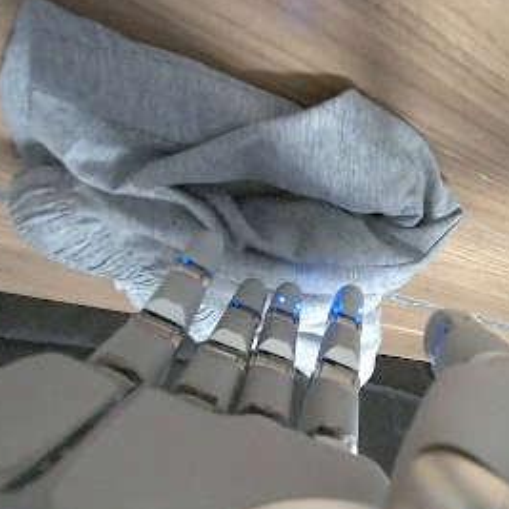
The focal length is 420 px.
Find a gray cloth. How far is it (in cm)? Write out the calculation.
Position in the image: (168, 151)
Edges: (13, 137), (428, 261)
Apparent size = √((428 − 13)² + (261 − 137)²) = 433 px
Real size ≈ 19.5 cm
Distance from the camera = focal length × real size / apparent size = 420 × 19.5 / 433 = 18.9 cm
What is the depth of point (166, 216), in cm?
18.1
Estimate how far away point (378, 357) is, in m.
0.805
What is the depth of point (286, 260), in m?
0.185
